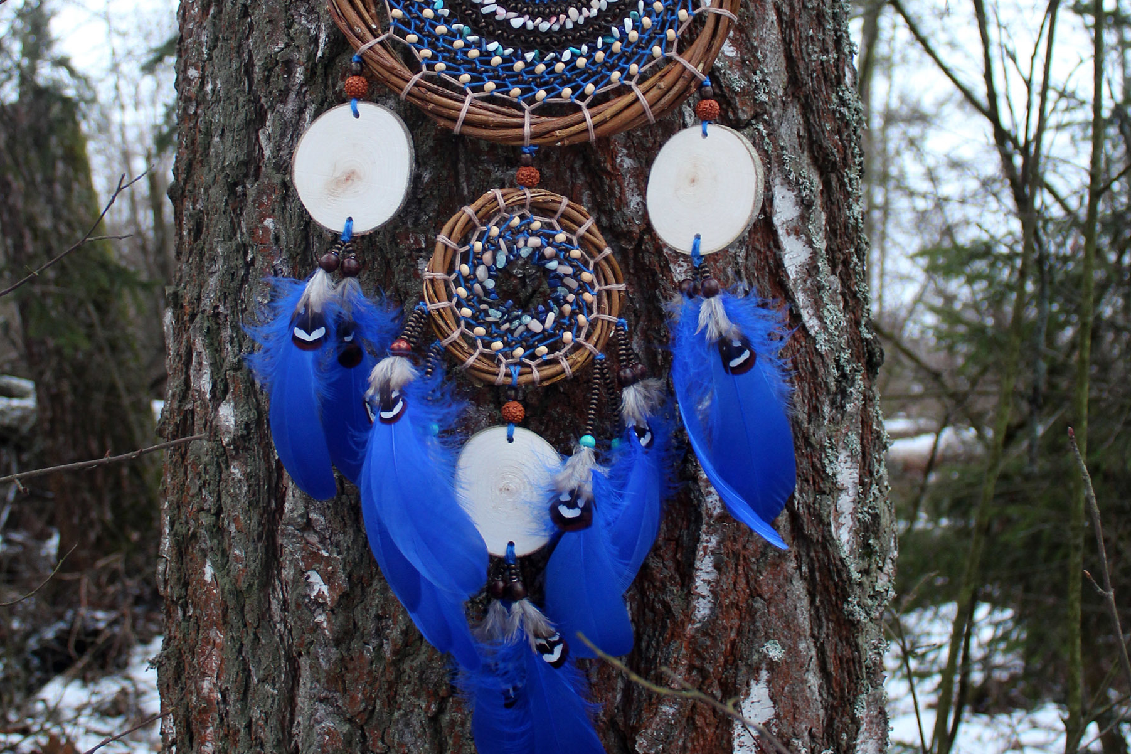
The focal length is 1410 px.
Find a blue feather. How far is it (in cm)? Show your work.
Pixel: (738, 409)
Opposite edges: (721, 297), (770, 543)
Apparent span = √((770 - 721)² + (543 - 297)²) = 251 px
Physical span ≈ 11.8 cm
Depth = focal length × physical span / apparent span = 1410 × 11.8 / 251 = 66.3 cm
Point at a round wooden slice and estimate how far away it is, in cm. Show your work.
Pixel: (507, 487)
Opposite edges: (498, 426), (518, 556)
Apparent span = √((518 - 498)² + (556 - 426)²) = 132 px
Physical span ≈ 6.2 cm
Depth = focal length × physical span / apparent span = 1410 × 6.2 / 132 = 66.2 cm
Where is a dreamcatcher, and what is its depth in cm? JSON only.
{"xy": [524, 44], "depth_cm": 67.3}
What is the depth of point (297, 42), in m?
0.71
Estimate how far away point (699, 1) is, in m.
0.68
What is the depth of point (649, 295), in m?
0.69
